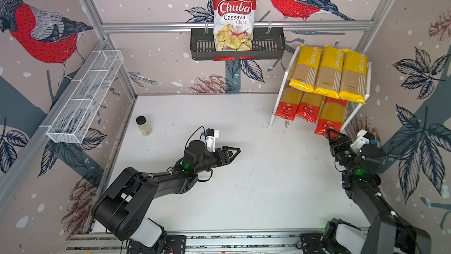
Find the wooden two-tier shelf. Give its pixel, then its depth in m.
(282, 88), 0.876 m
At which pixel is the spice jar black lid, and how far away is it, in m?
(143, 125), 0.999 m
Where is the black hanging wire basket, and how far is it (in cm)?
(267, 42), 96.2 cm
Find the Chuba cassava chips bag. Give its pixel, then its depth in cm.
(233, 26), 87.9 cm
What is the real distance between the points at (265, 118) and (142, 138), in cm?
63.0
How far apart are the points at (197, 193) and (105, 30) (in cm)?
81.1
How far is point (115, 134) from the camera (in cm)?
111.3
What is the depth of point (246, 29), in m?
0.88
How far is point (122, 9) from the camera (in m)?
0.91
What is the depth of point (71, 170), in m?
0.79
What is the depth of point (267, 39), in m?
0.96
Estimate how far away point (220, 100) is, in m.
1.27
